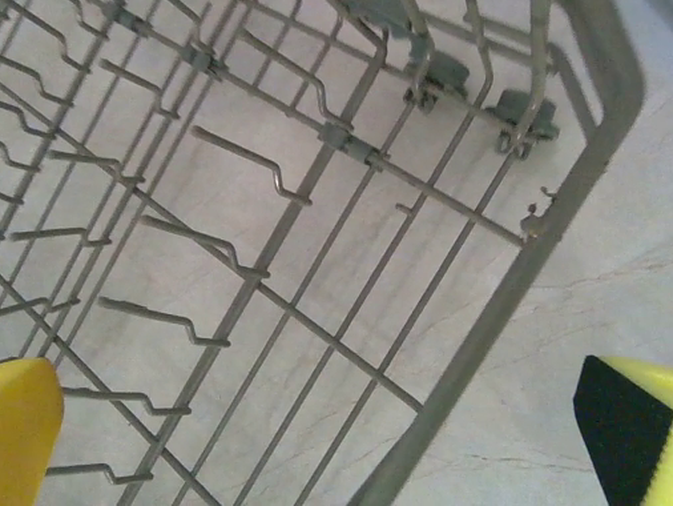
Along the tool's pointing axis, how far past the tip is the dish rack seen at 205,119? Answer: 0.27 metres
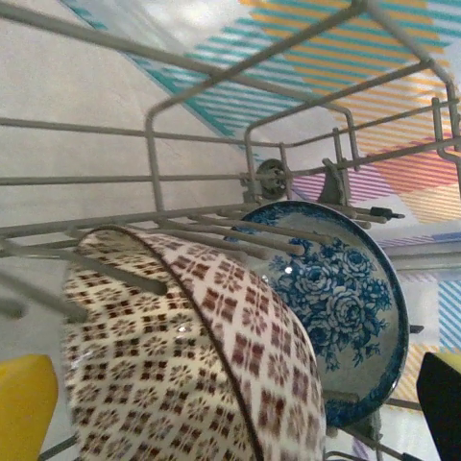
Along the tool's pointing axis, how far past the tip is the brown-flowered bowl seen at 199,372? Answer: 0.05 metres
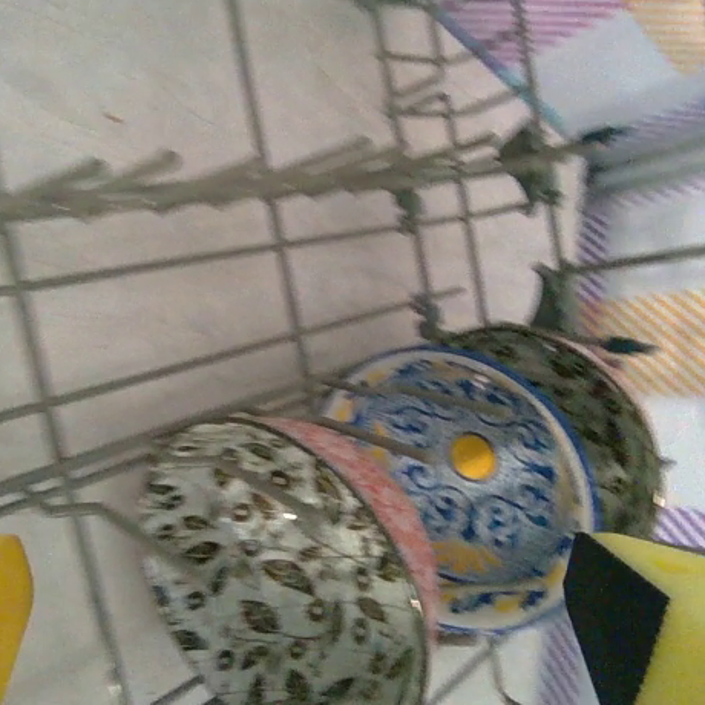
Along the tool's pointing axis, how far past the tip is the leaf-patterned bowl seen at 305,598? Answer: 0.10 metres
